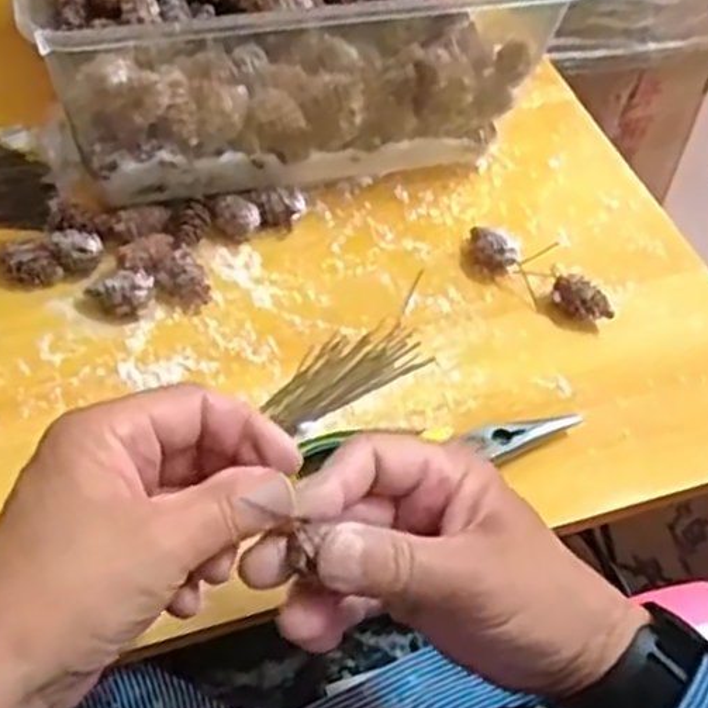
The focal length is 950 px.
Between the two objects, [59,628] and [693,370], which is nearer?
[59,628]

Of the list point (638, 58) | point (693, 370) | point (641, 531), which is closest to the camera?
point (693, 370)

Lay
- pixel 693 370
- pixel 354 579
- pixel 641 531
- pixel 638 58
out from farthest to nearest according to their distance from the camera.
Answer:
1. pixel 638 58
2. pixel 641 531
3. pixel 693 370
4. pixel 354 579

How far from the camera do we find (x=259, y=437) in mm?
341

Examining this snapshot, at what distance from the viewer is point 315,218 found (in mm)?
570

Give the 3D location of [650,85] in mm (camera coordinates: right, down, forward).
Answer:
(335, -304, 1077)

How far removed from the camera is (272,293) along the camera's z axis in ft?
1.735

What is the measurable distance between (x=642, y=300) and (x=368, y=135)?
0.612ft

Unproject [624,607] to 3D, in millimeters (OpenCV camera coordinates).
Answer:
(102, 95, 366)

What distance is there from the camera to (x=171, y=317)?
1.680 ft

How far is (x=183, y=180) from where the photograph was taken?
53.0cm

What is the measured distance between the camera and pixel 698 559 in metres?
0.811

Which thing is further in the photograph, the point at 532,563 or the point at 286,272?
the point at 286,272

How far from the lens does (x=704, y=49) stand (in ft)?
3.472

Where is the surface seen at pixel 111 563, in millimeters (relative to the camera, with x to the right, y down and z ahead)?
(-73, 63, 285)

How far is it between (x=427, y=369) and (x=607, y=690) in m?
0.197

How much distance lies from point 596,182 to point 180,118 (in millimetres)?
271

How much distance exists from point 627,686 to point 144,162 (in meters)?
0.352

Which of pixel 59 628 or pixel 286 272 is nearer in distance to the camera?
pixel 59 628

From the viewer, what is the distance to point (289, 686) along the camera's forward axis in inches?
18.30

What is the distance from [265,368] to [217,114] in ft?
0.464

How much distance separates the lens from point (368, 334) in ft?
1.695

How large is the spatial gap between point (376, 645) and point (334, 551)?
17.3cm
